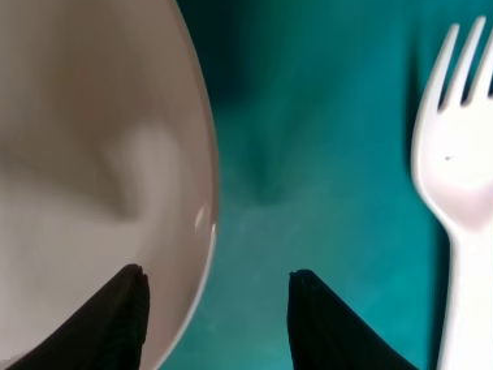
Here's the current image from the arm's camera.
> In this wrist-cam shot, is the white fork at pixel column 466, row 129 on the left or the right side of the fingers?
right
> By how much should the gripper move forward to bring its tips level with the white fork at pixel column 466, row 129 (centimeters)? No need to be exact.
2cm
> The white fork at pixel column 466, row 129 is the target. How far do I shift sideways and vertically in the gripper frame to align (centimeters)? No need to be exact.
6cm right, then 3cm up
